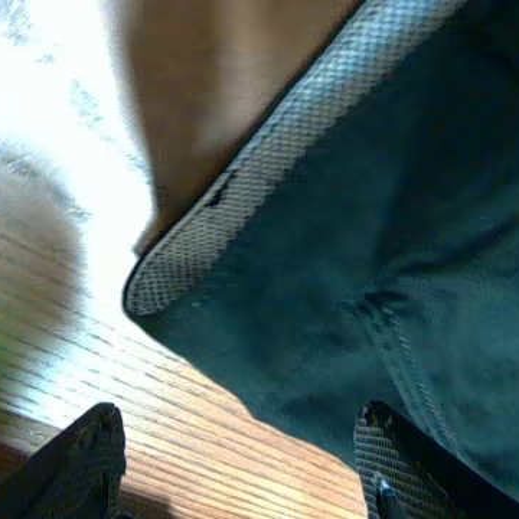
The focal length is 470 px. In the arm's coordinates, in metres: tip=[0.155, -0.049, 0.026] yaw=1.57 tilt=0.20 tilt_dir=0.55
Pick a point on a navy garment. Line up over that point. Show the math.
Navy garment: pixel (454, 280)
Where the gripper would land: (224, 295)
Offset right in the image: about 0.064 m
Offset up in the image: about 0.003 m
Image right, in the arm's axes = (cos(yaw), sin(yaw)) = (cos(1.57), sin(1.57)) = (0.001, 1.000)
Image up, in the arm's axes = (-sin(yaw), cos(yaw)) = (-1.000, 0.001)
Move = offset right * image right + offset up * image up = 0.064 * (0.001, 1.000) + 0.003 * (-1.000, 0.001) = (-0.003, 0.064) m
New position = tip + move = (0.155, -0.049) + (-0.003, 0.064) = (0.152, 0.015) m
Distance to move = sqrt((-0.003)^2 + 0.064^2) = 0.064 m
Lined up already (within 0.02 m)? 0.064 >= 0.02, so no
